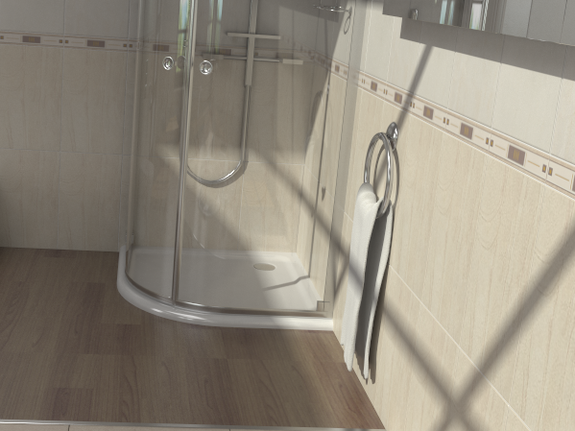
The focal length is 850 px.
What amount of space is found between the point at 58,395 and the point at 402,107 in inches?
57.8

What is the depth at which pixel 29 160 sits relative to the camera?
4.05m

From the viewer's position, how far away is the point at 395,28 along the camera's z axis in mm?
2885

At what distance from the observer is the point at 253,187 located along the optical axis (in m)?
3.37

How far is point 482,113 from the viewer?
215 centimetres

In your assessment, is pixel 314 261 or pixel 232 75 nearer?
pixel 232 75

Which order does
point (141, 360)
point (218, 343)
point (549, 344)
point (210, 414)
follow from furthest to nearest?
point (218, 343) → point (141, 360) → point (210, 414) → point (549, 344)

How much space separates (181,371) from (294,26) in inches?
53.1

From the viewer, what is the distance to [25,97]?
3967 millimetres

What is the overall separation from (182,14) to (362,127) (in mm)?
813

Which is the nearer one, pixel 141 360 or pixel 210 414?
pixel 210 414

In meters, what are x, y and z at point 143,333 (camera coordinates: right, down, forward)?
(-0.57, 0.46, 3.33)

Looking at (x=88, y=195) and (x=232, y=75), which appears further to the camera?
(x=88, y=195)

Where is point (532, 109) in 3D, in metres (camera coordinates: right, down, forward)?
(0.53, -0.23, 1.89)

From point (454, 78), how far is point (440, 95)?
0.11 meters

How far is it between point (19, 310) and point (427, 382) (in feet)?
5.79

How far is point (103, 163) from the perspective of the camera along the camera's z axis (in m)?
4.12

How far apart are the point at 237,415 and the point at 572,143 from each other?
1.52 meters

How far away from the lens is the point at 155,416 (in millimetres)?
2730

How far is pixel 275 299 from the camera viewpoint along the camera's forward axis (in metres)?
3.52

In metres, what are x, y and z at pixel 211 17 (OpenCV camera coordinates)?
(-0.29, -0.75, 3.20)

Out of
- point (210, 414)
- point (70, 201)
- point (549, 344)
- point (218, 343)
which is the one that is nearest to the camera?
point (549, 344)

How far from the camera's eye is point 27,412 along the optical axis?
266cm
